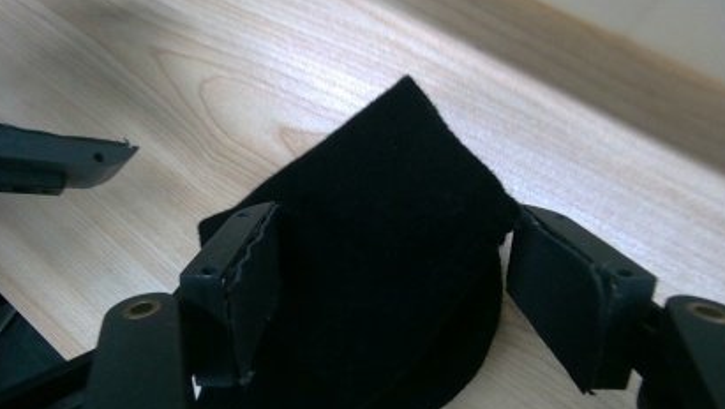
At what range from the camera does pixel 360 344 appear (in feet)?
0.359

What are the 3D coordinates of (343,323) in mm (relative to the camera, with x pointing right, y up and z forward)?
(-6, -35, 112)

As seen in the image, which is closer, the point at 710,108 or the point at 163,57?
the point at 710,108

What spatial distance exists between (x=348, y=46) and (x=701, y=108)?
4.52 inches

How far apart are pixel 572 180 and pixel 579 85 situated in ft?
0.102

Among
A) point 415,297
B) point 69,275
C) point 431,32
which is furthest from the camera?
point 69,275

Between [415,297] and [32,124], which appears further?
[32,124]

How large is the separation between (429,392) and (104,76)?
7.16 inches

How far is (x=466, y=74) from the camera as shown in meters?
0.132

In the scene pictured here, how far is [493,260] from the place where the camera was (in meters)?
0.101

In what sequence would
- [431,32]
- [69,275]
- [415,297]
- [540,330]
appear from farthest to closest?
[69,275] → [431,32] → [415,297] → [540,330]

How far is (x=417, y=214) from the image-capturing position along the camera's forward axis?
109mm

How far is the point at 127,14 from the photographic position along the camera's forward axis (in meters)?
0.168

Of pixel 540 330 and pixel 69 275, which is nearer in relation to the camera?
pixel 540 330

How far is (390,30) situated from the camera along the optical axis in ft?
0.458

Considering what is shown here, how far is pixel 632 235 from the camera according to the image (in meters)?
0.116

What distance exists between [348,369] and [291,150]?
0.258ft

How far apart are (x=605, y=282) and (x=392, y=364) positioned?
0.198 ft

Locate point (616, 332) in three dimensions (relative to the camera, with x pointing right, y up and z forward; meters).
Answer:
(0.044, -0.022, 0.066)

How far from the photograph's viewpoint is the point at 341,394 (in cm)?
11.0

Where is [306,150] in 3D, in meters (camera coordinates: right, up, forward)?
(-0.020, 0.019, 0.138)

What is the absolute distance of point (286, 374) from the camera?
4.49 inches
